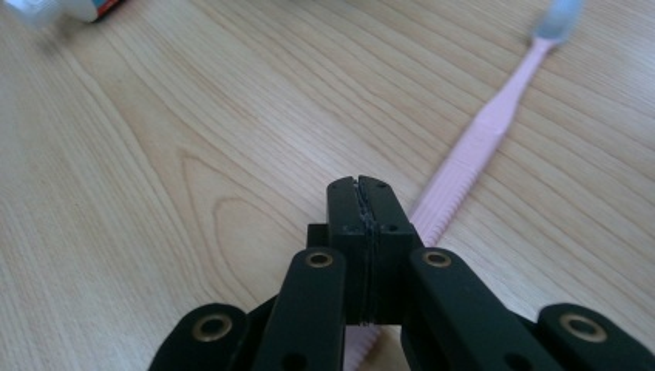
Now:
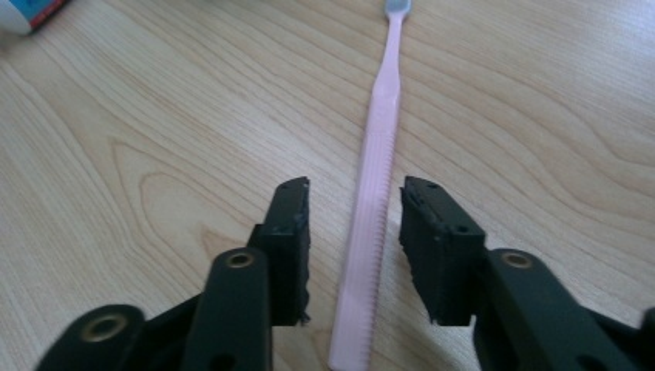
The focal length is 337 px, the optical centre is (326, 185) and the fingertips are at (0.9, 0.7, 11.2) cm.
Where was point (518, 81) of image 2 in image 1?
out of view
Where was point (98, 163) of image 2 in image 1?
[165, 177]
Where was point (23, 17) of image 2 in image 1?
[91, 2]
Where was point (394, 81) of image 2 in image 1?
[506, 112]
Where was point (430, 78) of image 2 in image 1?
[563, 116]
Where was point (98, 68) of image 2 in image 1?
[167, 66]
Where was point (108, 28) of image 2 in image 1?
[180, 22]
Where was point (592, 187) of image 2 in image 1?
out of view
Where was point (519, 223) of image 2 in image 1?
out of view
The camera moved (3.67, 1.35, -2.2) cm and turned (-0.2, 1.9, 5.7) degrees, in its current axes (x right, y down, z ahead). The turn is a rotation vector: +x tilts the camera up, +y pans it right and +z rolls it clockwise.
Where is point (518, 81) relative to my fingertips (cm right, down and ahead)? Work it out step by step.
In image 1: out of view, so can't triangulate
Depth ≈ 14.5 cm
Right of the camera = (x - centre x) * depth / focal length = (518 - 326) * 14.5 / 337 = 8.3 cm
Down from the camera = (y - centre y) * depth / focal length = (81 - 185) * 14.5 / 337 = -4.5 cm
Offset = (right, down, depth) - fingertips = (8.3, -4.5, 14.5) - (0.9, 0.7, 11.2) = (7.4, -5.2, 3.3) cm
If I closed now, would that point be between the fingertips? no
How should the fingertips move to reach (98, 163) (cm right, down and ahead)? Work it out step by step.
In image 1: (165, 177)
Lens distortion: small
With the camera's turn undone = (165, 177) rotated by (0.2, -1.9, -5.7) degrees = (151, 193)
Disparity in x = 151 - 98 = 53 px
Pixels from centre = 151 - 326 = -175 px
Depth = (focal length * move right - pixels from centre * move ahead) / disparity = (337 * 3.67 - (-175) * (-2.2)) / 53 = (1236.79 - 385) / 53 = 851.79 / 53 = 16.1 cm
Right of the camera = (x - centre x) * depth / focal length = (98 - 326) * 16.1 / 337 = -10.9 cm
Down from the camera = (y - centre y) * depth / focal length = (163 - 185) * 16.1 / 337 = -1.1 cm
Offset = (right, down, depth) - fingertips = (-10.9, -1.1, 16.1) - (0.9, 0.7, 11.2) = (-11.8, -1.8, 4.9) cm
If I closed now, would that point be between the fingertips? no
